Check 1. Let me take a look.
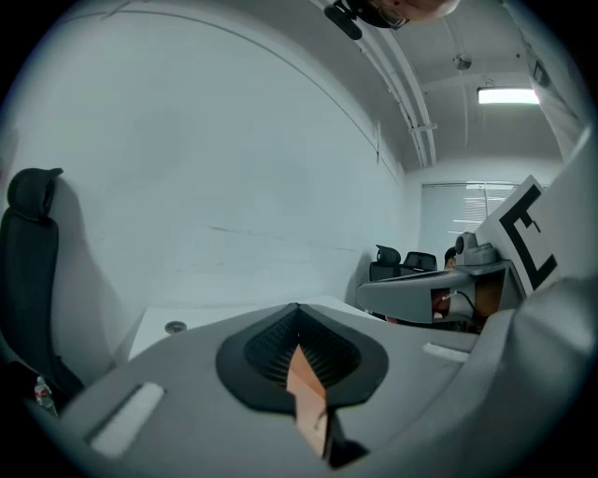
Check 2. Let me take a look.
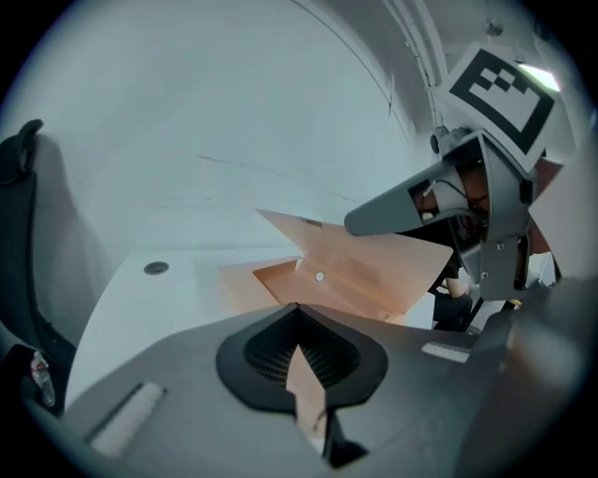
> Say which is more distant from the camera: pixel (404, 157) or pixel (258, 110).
Pixel (404, 157).
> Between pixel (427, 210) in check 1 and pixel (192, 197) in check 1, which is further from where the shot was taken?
Pixel (427, 210) in check 1.
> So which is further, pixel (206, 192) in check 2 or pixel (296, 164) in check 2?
Pixel (296, 164) in check 2.
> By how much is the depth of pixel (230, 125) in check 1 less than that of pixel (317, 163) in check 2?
200 millimetres.
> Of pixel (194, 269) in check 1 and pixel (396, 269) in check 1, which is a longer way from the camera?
Pixel (396, 269) in check 1.
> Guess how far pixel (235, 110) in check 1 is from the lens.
Approx. 443 millimetres.
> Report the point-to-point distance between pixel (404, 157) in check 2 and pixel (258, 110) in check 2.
Approx. 1890 millimetres.
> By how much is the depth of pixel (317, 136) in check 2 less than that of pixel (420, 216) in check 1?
1302 millimetres.
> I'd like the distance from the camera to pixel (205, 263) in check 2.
Approx. 367 millimetres.
